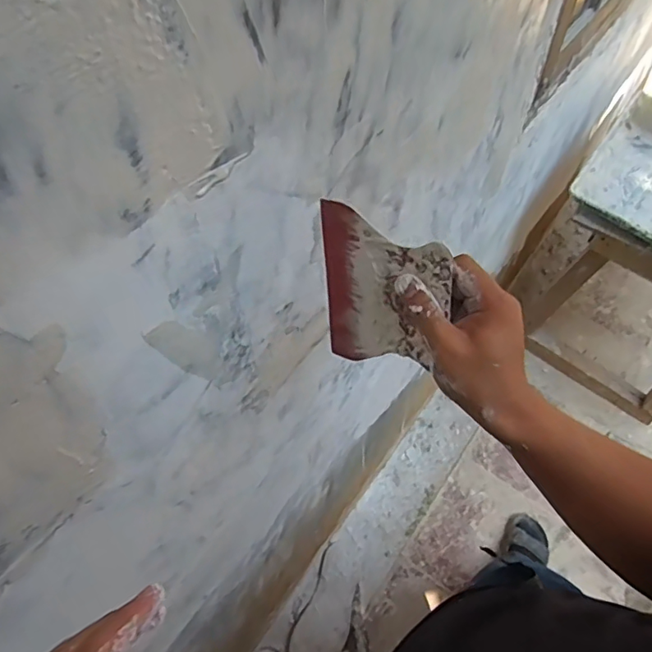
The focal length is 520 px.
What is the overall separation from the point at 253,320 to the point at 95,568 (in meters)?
0.23

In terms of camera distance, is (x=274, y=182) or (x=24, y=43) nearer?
(x=24, y=43)

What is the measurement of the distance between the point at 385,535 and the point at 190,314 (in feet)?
3.47

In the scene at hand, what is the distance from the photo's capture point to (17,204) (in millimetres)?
219

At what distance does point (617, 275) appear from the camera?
1.57 m

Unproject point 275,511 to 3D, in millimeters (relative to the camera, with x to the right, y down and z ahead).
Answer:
(-71, 268, 740)

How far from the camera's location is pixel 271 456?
60.6cm

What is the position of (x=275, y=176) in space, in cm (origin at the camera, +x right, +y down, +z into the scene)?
(-3.0, -9.4, 34.4)

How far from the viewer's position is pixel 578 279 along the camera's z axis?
123.8cm

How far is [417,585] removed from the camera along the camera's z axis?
116.9 centimetres

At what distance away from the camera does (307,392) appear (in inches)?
23.75

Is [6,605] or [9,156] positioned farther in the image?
[6,605]

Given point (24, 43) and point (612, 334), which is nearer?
point (24, 43)

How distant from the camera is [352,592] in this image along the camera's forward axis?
116.0 cm

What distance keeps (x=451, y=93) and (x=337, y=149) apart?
18.7cm

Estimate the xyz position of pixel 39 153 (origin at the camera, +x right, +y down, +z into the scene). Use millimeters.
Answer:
(-107, -64, 217)

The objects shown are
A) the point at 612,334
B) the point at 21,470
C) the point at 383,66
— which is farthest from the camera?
the point at 612,334

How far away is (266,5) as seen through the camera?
270 millimetres

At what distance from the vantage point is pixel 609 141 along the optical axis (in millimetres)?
1122

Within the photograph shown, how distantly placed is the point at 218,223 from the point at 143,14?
11.6 centimetres

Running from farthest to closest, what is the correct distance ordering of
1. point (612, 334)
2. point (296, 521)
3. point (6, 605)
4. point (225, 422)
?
1. point (612, 334)
2. point (296, 521)
3. point (225, 422)
4. point (6, 605)

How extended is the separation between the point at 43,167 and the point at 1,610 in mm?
276

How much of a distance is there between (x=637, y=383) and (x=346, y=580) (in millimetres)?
980
